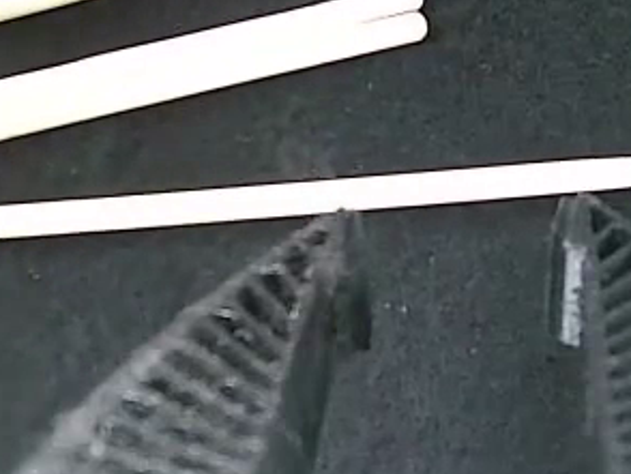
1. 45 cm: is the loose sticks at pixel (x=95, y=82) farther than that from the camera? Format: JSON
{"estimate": false}
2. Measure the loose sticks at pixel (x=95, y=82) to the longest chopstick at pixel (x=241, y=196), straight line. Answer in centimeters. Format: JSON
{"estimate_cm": 3.6}
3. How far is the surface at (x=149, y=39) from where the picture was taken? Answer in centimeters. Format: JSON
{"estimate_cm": 19.3}
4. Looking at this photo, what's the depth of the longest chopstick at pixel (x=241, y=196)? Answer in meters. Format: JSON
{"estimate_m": 0.183}
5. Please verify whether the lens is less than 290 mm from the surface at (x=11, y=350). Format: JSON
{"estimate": true}
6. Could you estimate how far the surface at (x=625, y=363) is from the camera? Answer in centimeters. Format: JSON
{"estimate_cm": 11.0}
